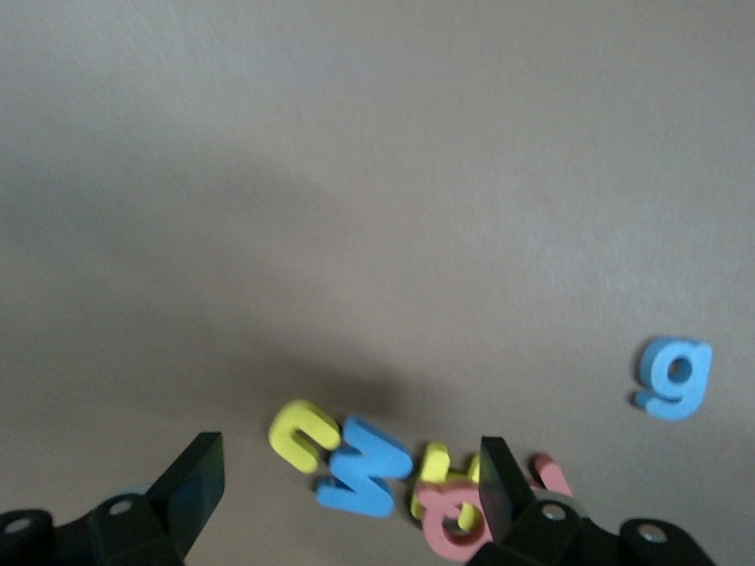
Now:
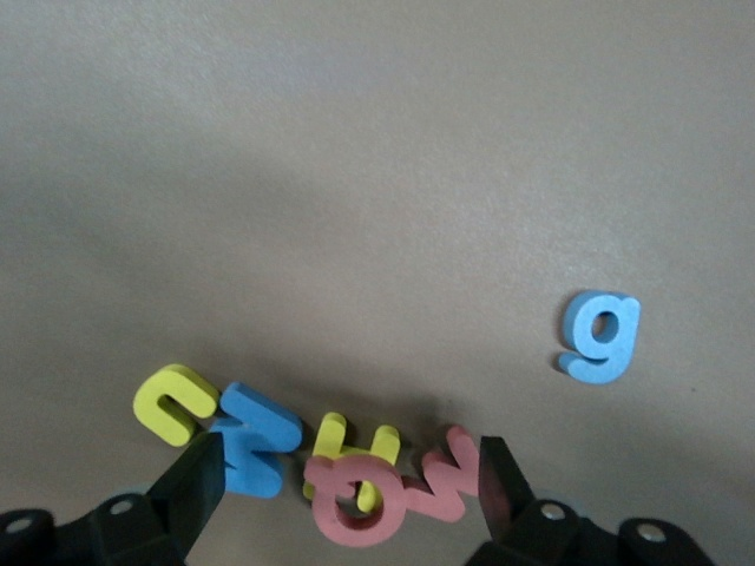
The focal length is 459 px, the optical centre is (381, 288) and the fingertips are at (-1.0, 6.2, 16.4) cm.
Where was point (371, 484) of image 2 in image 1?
[470, 505]
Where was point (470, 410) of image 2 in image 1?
[555, 441]
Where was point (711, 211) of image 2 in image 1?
out of view
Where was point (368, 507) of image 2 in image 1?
[467, 526]
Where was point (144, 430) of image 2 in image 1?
[281, 460]
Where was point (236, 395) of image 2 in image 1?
[356, 428]
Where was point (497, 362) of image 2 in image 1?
[579, 398]
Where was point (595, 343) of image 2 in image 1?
[670, 385]
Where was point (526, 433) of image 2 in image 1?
[605, 461]
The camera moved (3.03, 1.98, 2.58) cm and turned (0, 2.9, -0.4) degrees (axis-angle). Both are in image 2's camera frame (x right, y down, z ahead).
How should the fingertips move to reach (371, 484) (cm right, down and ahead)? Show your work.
Match in image 1: (470, 505)
Lens distortion: small
Without the rotation = (470, 505) rotated by (0, -2.9, 0.4) degrees = (445, 504)
Disparity in x = 445 - 371 = 74 px
Pixels from centre = 445 - 381 = 64 px
Depth = (focal length × move right - pixels from centre × move ahead) / disparity = (459 × 3.03 - 64 × 2.58) / 74 = (1390.77 - 165.12) / 74 = 1225.65 / 74 = 16.6 cm
Right of the camera = (x - centre x) × depth / focal length = (371 - 381) × 16.6 / 459 = -0.4 cm
Down from the camera = (y - centre y) × depth / focal length = (484 - 288) × 16.6 / 459 = 7.1 cm
Offset = (right, down, depth) - fingertips = (-0.4, 7.1, 16.6) - (-1.0, 6.2, 16.4) = (0.6, 0.9, 0.2) cm
Would the fingertips close on that exact spot? yes
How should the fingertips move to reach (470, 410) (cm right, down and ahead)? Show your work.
Match in image 1: (555, 441)
Lens distortion: small
Without the rotation = (555, 441) rotated by (0, -2.9, 0.4) degrees = (528, 439)
Disparity in x = 528 - 470 = 58 px
Pixels from centre = 528 - 381 = 147 px
Depth = (focal length × move right - pixels from centre × move ahead) / disparity = (459 × 3.03 - 147 × 2.58) / 58 = (1390.77 - 379.26) / 58 = 1011.51 / 58 = 17.4 cm
Right of the camera = (x - centre x) × depth / focal length = (470 - 381) × 17.4 / 459 = 3.4 cm
Down from the camera = (y - centre y) × depth / focal length = (410 - 288) × 17.4 / 459 = 4.6 cm
Offset = (right, down, depth) - fingertips = (3.4, 4.6, 17.4) - (-1.0, 6.2, 16.4) = (4.4, -1.6, 1.0) cm
Would the fingertips close on that exact spot? maybe
